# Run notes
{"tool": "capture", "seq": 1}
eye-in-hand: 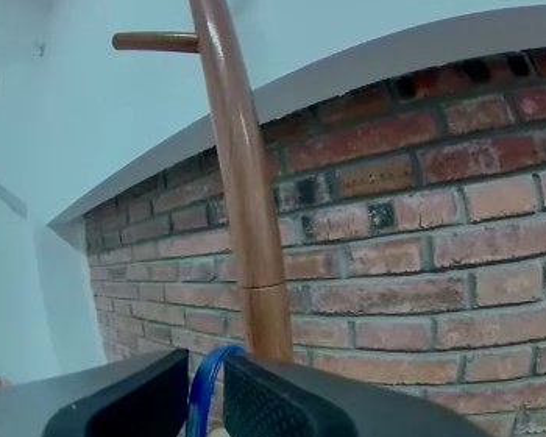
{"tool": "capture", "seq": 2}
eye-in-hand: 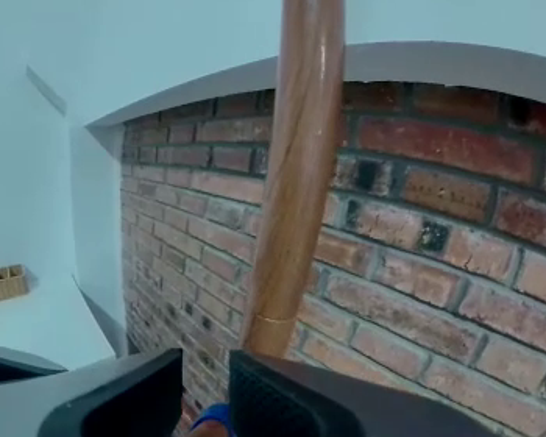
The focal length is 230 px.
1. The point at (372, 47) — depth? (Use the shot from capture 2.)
It's 17.7 centimeters away.
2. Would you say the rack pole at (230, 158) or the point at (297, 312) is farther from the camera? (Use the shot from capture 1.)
The point at (297, 312) is the farther one.
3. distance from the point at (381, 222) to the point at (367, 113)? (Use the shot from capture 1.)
About 15.4 centimeters, straight-line.
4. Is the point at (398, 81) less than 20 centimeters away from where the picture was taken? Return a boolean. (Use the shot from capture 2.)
False
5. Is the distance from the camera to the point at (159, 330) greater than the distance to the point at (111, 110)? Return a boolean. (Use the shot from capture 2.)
True
